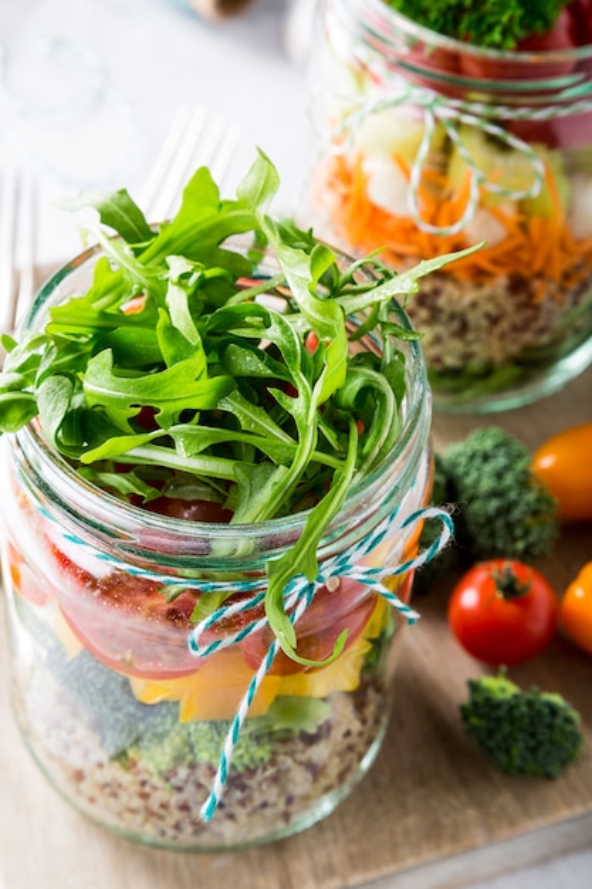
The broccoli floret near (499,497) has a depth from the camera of 576 millimetres.
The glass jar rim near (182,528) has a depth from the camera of 411 millimetres.
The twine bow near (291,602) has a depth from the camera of 429 millimetres.
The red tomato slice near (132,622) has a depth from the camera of 443 millimetres.
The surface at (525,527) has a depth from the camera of 577 millimetres.
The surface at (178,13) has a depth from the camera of 832 millimetres.
